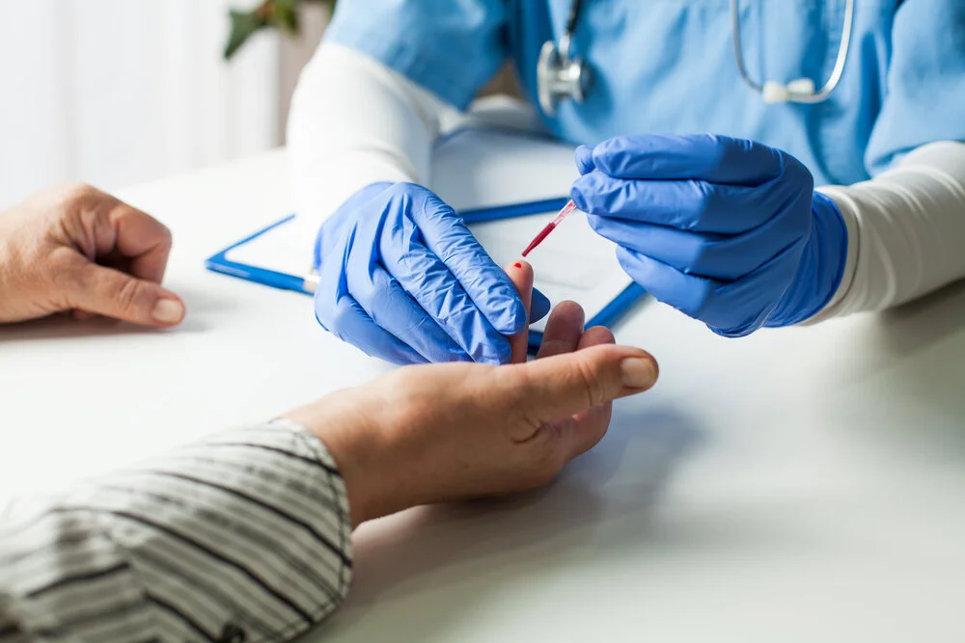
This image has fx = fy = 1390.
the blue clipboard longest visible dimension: 0.289 meters
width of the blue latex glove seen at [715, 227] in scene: 0.096 meters
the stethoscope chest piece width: 0.041 meters
